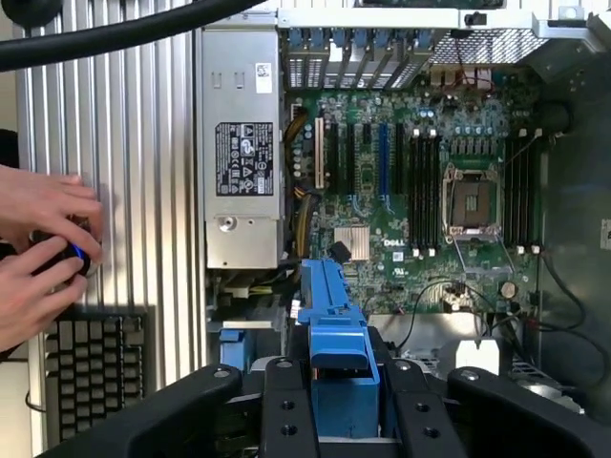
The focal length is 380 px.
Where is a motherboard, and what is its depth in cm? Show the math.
Position in the image: (423, 174)
Edges: (413, 87), (419, 311)
Span in pixels = √((419 − 413)² + (311 − 87)²) = 224 px
Real span ≈ 29.0 cm
Depth = focal length × real span / span in pixels = 380 × 29.0 / 224 = 49.2 cm
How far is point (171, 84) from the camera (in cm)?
48.6
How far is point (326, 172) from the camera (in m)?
0.474
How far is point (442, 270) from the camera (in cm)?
49.0
